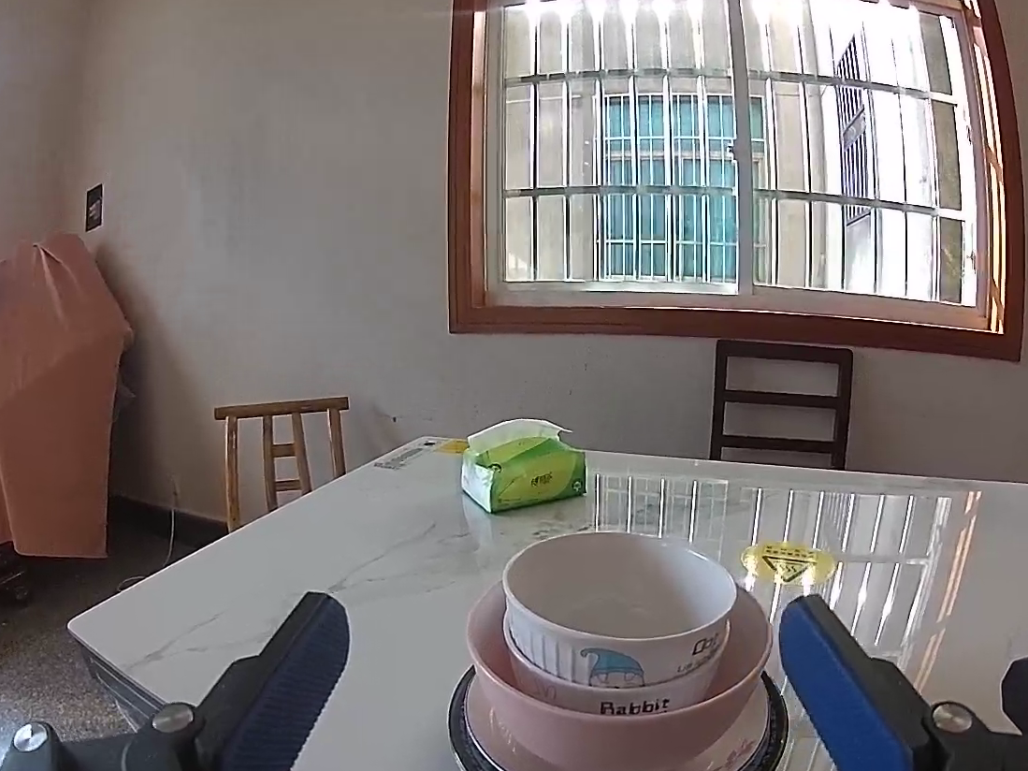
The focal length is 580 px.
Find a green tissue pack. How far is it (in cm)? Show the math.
Pixel: (516, 462)
Edge pixels: (462, 474), (580, 451)
Span in the image = sqrt((580 - 462)^2 + (474 - 451)^2) = 120 px
Physical span ≈ 15.1 cm
Distance = focal length * physical span / span in the image = 580 * 15.1 / 120 = 73.0 cm
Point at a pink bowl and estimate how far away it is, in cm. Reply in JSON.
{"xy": [573, 741], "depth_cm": 21.8}
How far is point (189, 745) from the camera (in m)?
0.062
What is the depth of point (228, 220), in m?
1.616
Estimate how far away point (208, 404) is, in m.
1.810
